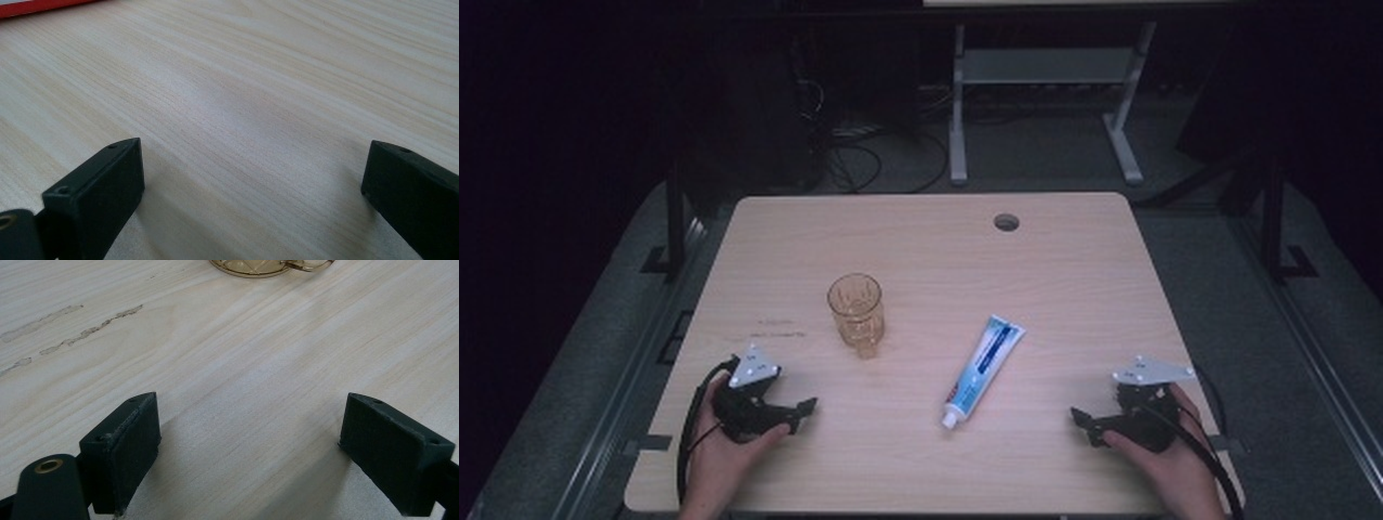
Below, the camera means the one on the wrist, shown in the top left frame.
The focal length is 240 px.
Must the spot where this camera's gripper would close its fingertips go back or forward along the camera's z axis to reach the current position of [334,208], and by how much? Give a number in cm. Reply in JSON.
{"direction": "back", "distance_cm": 2.0}

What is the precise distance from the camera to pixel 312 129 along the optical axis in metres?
0.11

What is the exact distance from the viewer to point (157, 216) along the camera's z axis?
9.1cm

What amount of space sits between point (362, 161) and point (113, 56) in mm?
138

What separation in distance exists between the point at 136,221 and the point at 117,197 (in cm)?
2.9

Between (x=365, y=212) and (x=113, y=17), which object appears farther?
(x=113, y=17)

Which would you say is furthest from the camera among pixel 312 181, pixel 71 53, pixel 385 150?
pixel 71 53

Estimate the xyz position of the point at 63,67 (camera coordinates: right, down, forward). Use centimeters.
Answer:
(-9.1, -3.4, 12.8)

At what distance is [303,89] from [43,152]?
0.13 metres

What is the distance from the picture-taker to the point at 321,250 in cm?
8.5

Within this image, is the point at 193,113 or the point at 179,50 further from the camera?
the point at 179,50

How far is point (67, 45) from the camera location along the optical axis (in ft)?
0.45

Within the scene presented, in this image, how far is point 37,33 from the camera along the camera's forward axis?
0.14 meters

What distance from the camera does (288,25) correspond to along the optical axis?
14.5cm

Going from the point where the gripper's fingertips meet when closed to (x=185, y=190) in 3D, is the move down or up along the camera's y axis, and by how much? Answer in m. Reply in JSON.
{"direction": "down", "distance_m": 0.018}

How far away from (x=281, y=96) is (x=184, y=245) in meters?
0.08

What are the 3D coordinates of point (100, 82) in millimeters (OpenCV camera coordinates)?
(-68, -25, 123)

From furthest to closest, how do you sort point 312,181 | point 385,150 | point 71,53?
1. point 71,53
2. point 312,181
3. point 385,150

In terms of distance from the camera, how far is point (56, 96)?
0.12 m

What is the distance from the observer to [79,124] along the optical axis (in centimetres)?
11.1

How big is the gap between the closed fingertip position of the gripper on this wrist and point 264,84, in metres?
0.03

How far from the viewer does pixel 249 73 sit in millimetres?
126

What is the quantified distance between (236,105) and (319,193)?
2.14 inches

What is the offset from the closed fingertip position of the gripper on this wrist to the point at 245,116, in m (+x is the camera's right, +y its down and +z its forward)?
(-0.001, -0.013, 0.001)

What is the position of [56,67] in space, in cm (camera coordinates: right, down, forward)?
(-9.5, -3.4, 12.8)

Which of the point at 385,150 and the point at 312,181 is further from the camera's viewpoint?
the point at 312,181

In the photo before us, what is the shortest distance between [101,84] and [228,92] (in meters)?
0.07
